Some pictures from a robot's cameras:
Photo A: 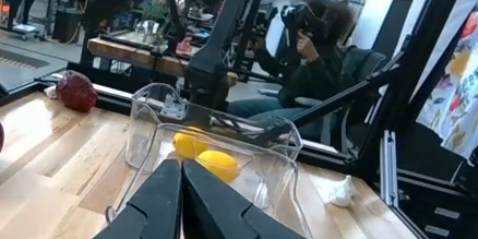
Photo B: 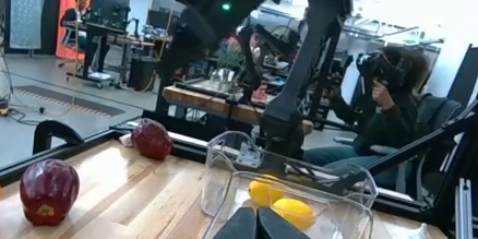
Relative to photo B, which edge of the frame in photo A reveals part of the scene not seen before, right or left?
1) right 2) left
1) right
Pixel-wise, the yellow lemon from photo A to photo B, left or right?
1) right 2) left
1) right
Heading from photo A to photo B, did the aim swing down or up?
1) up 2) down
1) up
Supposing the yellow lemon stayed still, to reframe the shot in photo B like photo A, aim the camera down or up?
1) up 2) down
2) down
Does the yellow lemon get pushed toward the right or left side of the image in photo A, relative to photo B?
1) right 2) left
2) left
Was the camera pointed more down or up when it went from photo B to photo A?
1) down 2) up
1) down
